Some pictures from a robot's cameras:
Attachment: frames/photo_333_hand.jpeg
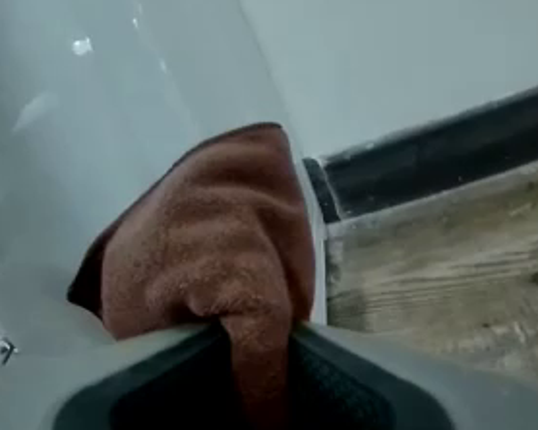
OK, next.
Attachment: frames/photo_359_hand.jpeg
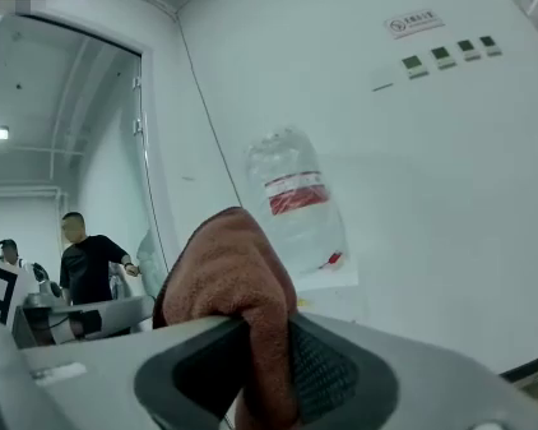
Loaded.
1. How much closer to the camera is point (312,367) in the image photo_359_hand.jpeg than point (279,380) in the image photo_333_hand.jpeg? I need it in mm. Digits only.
27
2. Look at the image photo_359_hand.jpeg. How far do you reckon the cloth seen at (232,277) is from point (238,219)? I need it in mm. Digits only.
40
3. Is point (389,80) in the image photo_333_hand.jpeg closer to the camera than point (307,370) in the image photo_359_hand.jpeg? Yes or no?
No
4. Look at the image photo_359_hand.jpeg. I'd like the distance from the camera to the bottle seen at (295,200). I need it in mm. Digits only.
522
